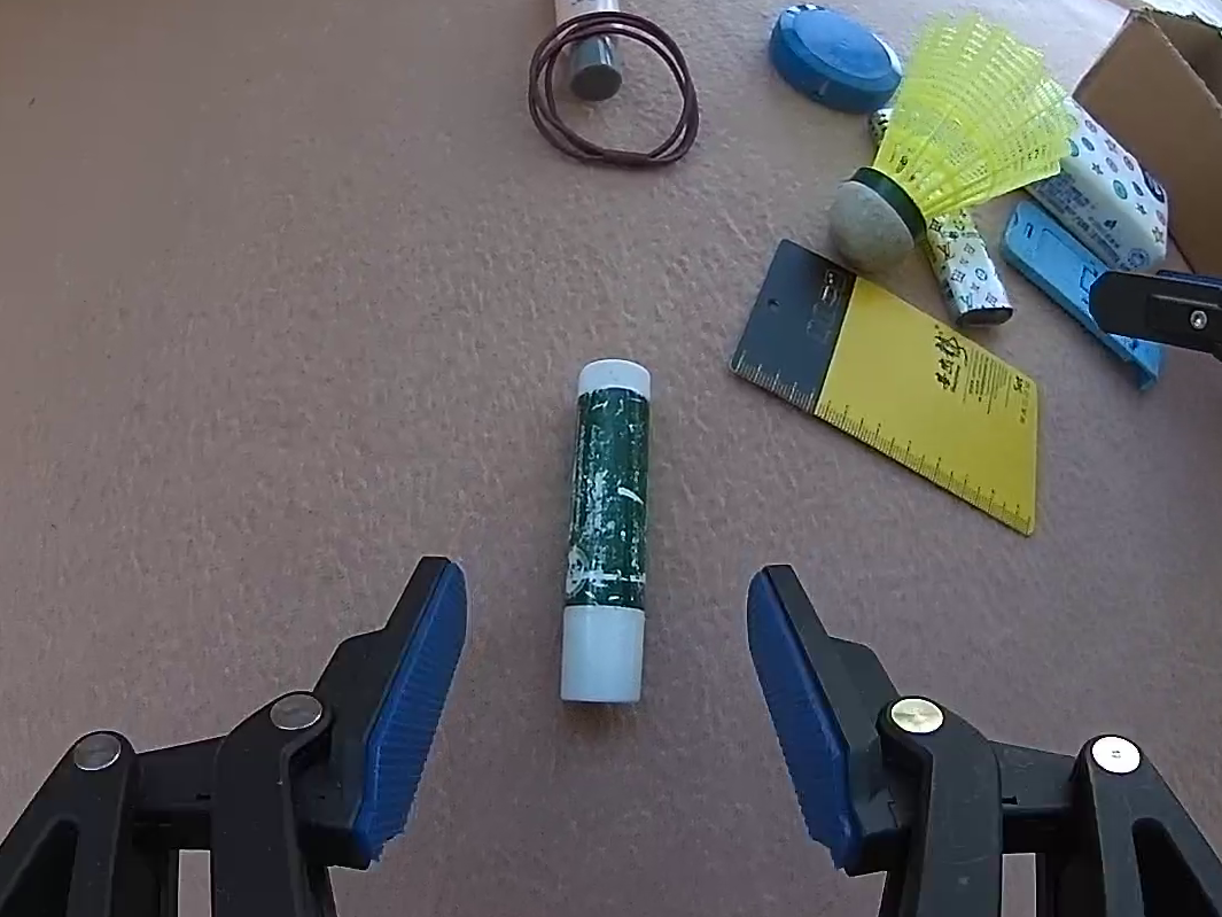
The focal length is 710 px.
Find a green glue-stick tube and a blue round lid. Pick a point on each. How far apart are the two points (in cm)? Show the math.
Green glue-stick tube: at (605, 582), depth ≈ 13.1 cm
Blue round lid: at (829, 54), depth ≈ 21.8 cm
Gap in the image plane ≈ 17.2 cm
Depth gap = 21.8 − 13.1 = 8.7 cm
Total distance = √(gap in the image plane² + depth gap²) = √(17.2² + 8.7²) = 19.3 cm
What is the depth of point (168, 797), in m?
0.063
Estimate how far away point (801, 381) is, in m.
0.173
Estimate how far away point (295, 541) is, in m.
0.136
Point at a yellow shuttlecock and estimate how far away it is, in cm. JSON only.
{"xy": [981, 122], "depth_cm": 16.6}
